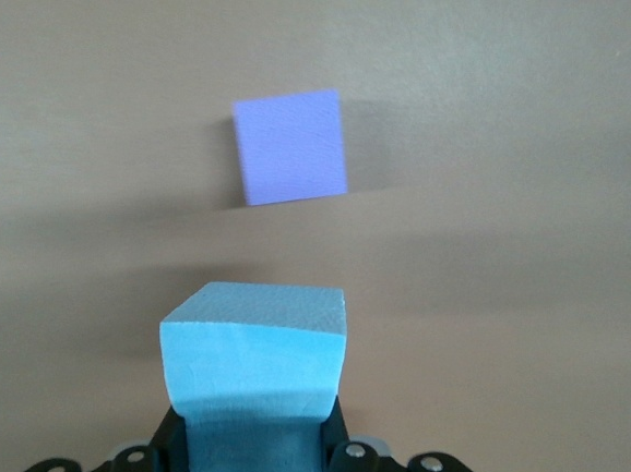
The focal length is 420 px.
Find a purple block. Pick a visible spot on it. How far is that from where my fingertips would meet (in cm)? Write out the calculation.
Where the fingertips would meet: pixel (256, 416), depth ≈ 16.4 cm
Purple block: pixel (289, 135), depth ≈ 23.2 cm
Ahead = object depth - fingertip depth = 23.2 - 16.4 = 6.8 cm
Right of the fingertips ≈ 1.4 cm
Down from the fingertips ≈ -13.0 cm
Total distance = √(ahead² + right² + down²) = √(6.8² + 1.4² + (-13.0)²) = 14.7 cm
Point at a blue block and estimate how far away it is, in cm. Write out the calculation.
Location: (253, 353)
Opposite edges: (167, 387), (334, 398)
Size in the image = √((334 - 167)² + (398 - 387)²) = 167 px
Physical size ≈ 5.3 cm
Distance = focal length × physical size / size in the image = 420 × 5.3 / 167 = 13.3 cm
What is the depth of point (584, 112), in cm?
28.4
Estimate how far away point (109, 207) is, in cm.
30.4
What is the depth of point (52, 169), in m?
0.297
